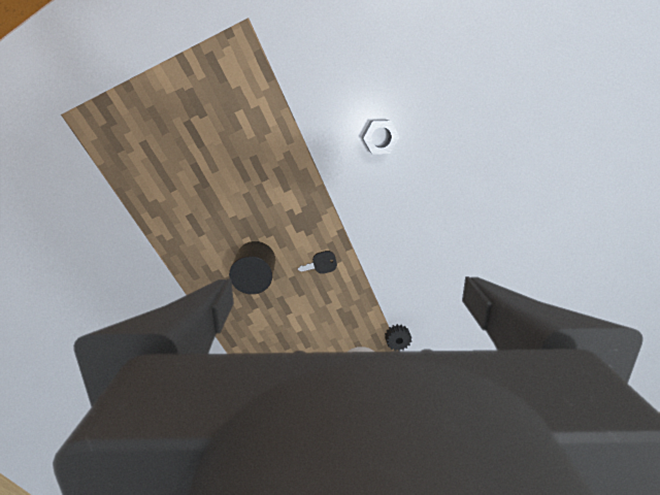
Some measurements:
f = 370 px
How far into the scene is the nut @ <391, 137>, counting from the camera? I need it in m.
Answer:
approximately 0.374 metres
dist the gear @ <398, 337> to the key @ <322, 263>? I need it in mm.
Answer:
approximately 141 millimetres
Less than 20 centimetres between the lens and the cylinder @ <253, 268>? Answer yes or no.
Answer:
no
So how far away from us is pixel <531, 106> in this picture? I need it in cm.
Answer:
approximately 38.5 centimetres
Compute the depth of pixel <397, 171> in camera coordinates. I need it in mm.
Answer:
approximately 403 millimetres
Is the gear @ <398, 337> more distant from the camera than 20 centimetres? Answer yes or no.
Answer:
yes
